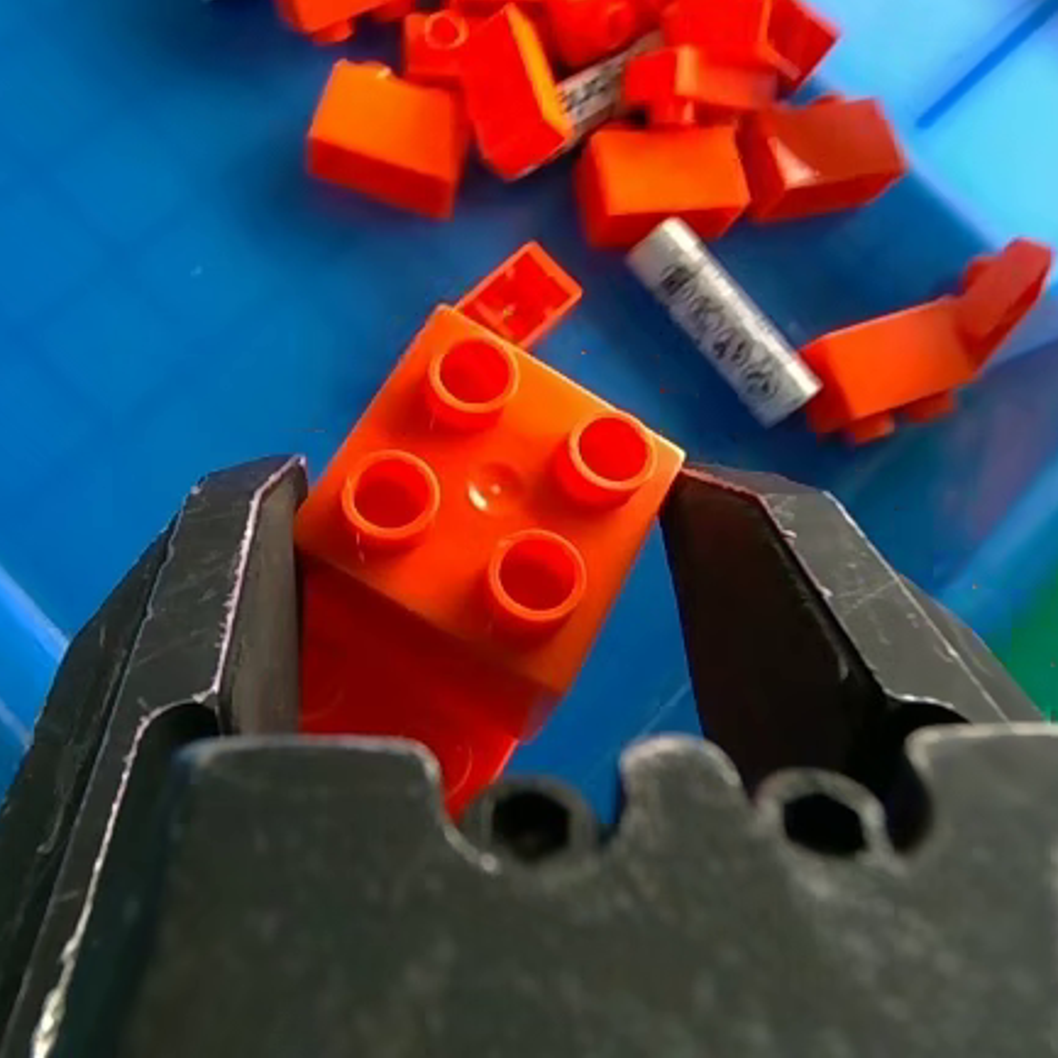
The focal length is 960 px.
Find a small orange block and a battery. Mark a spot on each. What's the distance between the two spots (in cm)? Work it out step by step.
Small orange block: at (519, 118), depth ~ 18.3 cm
Battery: at (714, 313), depth ~ 19.1 cm
Offset across the image ~ 5.4 cm
Depth offset = 19.1 - 18.3 = 0.8 cm
Distance = sqrt(offset across the image**2 + depth offset**2) = sqrt(5.4**2 + 0.8**2) = 5.5 cm
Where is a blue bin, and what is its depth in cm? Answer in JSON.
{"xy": [3, 269], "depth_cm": 18.4}
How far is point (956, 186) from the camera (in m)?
0.22
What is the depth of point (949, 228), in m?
0.22
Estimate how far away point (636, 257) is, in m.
0.20
